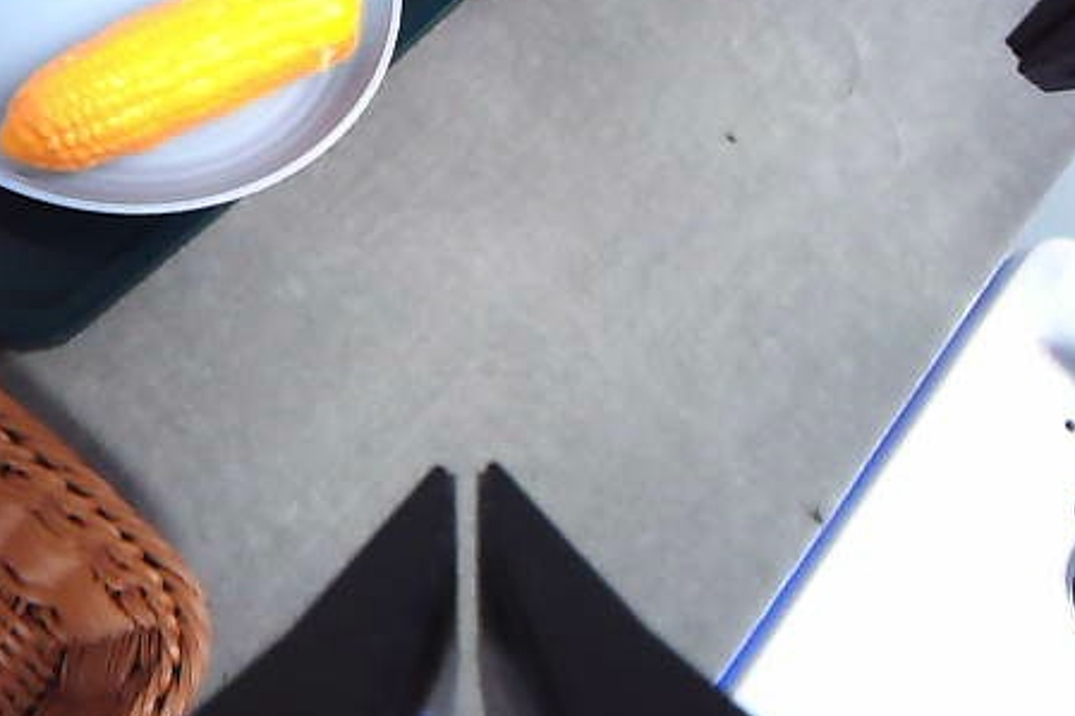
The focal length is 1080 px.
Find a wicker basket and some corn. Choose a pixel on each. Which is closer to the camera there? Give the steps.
Wicker basket: at (1, 645), depth ≈ 34.8 cm
Corn: at (180, 63), depth ≈ 39.6 cm
Compare the depths: 34.8 < 39.6
Closer to the camera: wicker basket
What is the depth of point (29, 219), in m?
0.403
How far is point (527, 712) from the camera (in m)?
0.086
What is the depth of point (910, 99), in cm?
52.2
